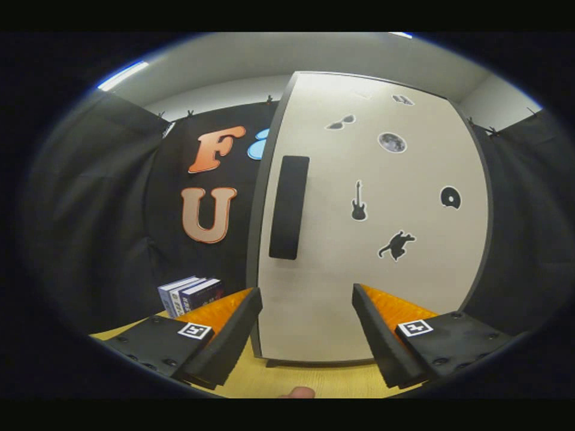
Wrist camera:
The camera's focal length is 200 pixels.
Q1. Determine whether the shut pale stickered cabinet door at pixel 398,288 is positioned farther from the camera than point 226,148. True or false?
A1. False.

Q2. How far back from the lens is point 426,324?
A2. 6.3 cm.

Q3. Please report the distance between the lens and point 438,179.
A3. 26.1 cm.

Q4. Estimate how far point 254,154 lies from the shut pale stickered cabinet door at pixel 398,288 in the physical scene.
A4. 83.6 cm.

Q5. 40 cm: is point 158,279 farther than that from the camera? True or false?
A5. True.

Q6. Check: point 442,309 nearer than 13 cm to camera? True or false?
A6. False.

